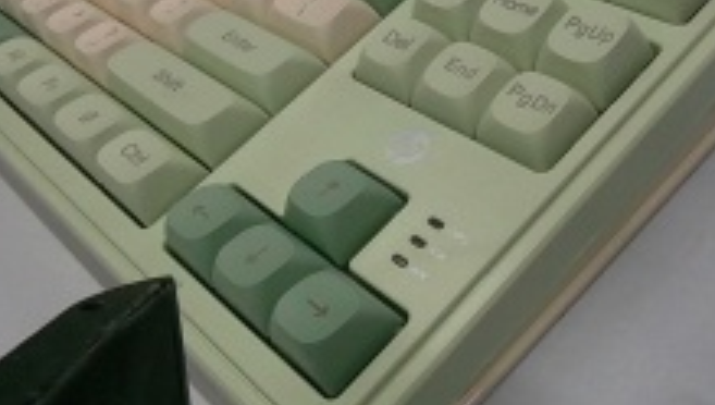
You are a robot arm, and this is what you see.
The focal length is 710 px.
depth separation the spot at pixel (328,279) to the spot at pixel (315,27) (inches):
1.9
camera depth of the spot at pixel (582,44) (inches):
5.4
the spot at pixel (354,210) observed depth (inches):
5.4
